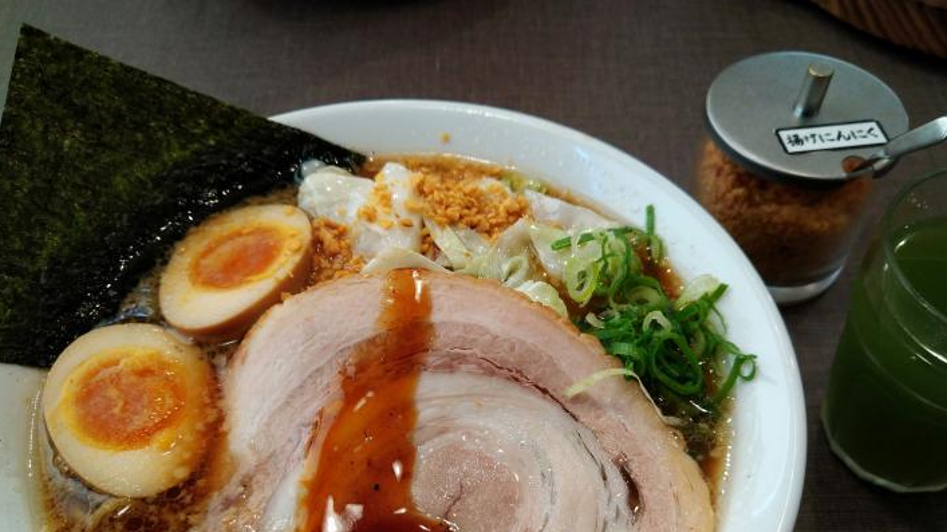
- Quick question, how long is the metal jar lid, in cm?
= 6.5
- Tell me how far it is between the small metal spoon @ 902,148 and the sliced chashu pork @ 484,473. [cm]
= 16.4
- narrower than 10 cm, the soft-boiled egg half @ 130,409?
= yes
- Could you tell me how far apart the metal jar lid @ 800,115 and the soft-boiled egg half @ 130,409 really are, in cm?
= 22.6
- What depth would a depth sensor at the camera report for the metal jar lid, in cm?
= 34.0
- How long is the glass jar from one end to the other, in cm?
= 8.2
